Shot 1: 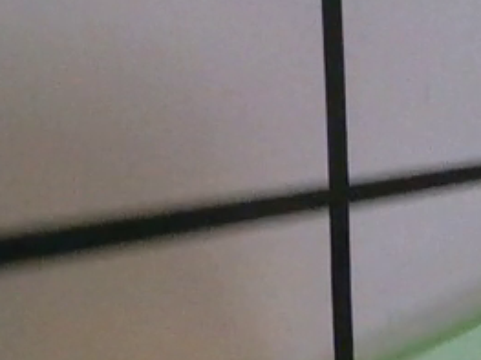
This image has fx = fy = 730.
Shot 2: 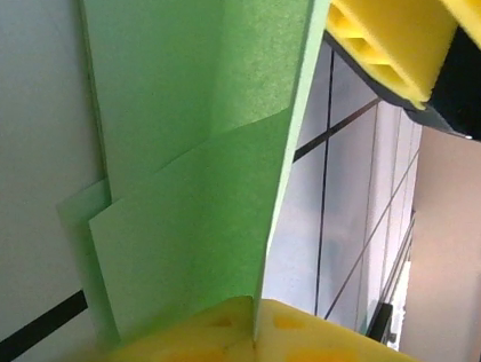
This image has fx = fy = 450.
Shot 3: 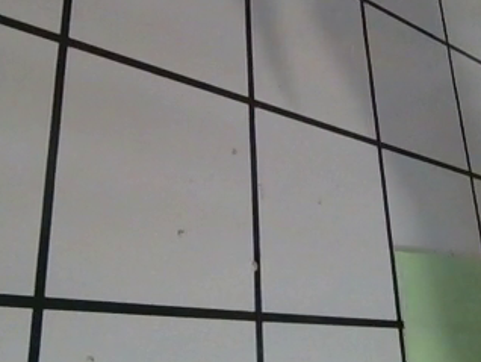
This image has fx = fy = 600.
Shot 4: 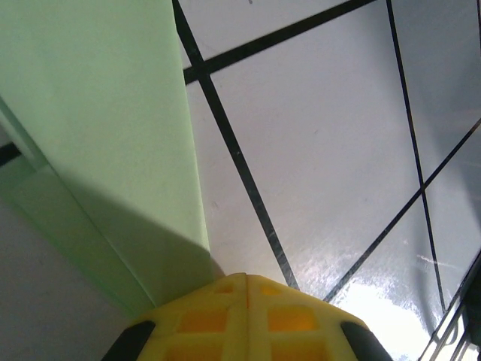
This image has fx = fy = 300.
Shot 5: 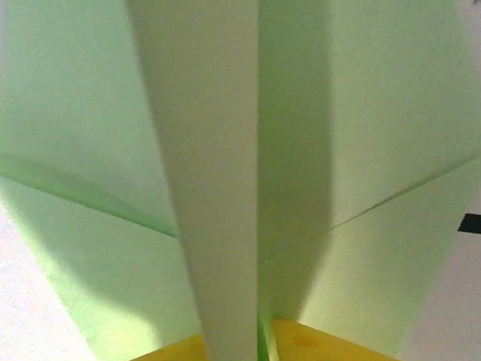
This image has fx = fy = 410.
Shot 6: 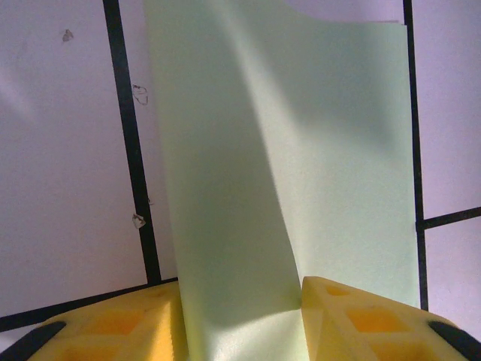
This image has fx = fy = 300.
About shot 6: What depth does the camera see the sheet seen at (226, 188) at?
81 mm.
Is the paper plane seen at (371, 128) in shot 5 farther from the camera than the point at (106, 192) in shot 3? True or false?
False.
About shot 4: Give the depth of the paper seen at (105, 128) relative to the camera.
65 mm.
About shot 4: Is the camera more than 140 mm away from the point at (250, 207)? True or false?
False.
